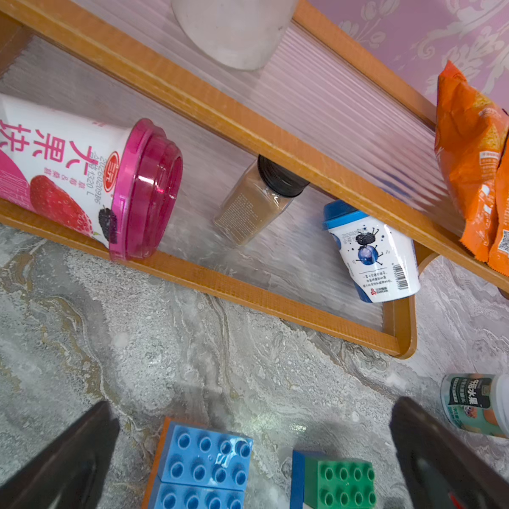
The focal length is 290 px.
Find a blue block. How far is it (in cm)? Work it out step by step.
Pixel: (203, 458)
Edges: (162, 451), (248, 468)
Size in the image = sqrt((248 - 162)^2 + (468 - 451)^2) = 88 px
Actual size ≈ 6.5 cm
Depth = focal length * actual size / size in the image = 290 * 6.5 / 88 = 21.4 cm
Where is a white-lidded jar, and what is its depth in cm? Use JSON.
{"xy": [485, 407], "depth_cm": 34.0}
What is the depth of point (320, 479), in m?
0.238
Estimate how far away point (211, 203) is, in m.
0.308
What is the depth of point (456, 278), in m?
0.492
